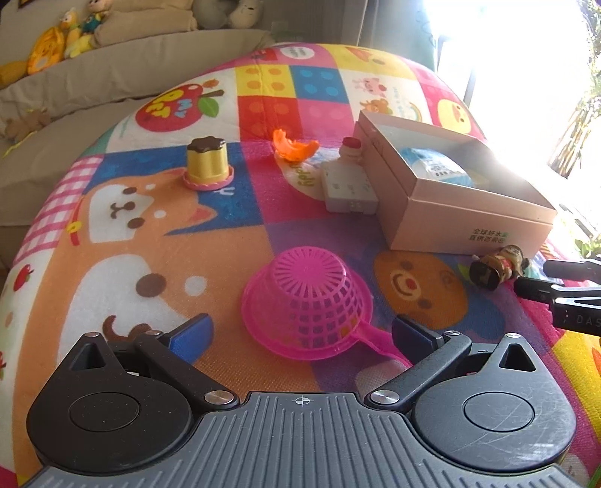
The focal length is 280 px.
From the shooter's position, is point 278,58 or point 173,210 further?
point 278,58

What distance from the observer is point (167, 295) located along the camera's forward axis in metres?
0.170

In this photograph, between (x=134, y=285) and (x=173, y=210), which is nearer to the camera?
(x=134, y=285)

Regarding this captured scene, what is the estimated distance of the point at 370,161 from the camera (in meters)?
0.280

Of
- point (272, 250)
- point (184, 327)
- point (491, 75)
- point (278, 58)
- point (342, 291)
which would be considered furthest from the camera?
point (491, 75)

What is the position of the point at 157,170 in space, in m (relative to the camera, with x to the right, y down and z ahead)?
(-0.172, -0.092, 0.294)

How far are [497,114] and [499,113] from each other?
22 mm

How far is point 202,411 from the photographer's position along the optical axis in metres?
0.059

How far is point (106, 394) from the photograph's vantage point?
0.168 ft

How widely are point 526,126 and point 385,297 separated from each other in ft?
8.172

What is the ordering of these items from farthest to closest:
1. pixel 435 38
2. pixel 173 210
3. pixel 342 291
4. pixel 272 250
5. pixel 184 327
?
pixel 435 38 → pixel 173 210 → pixel 272 250 → pixel 342 291 → pixel 184 327

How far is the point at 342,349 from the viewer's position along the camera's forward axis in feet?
0.503

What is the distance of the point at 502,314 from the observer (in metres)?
0.186

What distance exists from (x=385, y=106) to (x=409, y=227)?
1.247 feet

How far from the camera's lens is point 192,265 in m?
0.194

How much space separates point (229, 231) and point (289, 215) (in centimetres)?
5.7

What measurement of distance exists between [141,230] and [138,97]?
105.2cm

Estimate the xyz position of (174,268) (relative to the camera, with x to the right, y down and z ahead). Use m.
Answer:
(-0.092, 0.015, 0.189)

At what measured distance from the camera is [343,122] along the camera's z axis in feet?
1.441

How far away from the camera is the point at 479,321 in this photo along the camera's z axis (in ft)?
0.589

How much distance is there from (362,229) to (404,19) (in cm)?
135.6

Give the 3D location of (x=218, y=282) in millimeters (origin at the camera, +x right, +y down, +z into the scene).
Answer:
(-57, 23, 186)

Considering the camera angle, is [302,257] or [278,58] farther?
[278,58]
